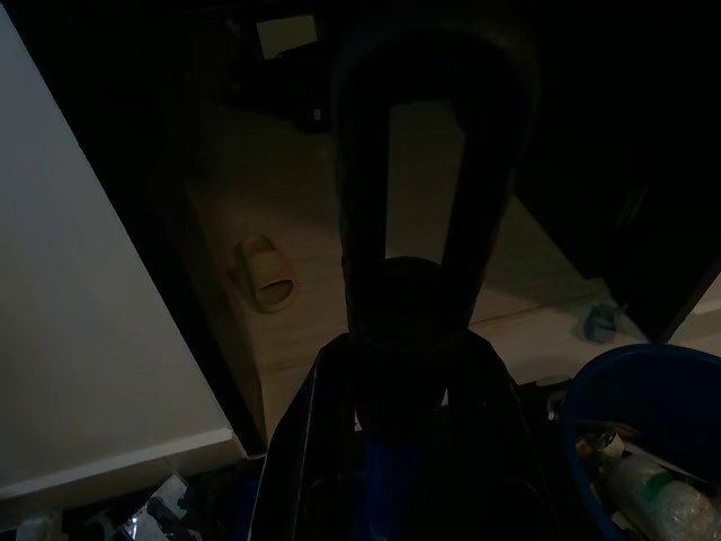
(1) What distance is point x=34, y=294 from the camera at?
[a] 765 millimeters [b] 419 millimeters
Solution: b
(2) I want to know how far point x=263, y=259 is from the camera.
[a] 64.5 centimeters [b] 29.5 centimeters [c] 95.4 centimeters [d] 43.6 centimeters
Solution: c
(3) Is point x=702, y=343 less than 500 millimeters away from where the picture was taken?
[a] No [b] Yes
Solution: a
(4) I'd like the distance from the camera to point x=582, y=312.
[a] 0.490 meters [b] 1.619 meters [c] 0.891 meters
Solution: c
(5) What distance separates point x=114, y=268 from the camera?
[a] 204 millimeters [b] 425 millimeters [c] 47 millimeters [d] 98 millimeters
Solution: b
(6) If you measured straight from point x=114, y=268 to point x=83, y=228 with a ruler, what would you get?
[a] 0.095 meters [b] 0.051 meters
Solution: b
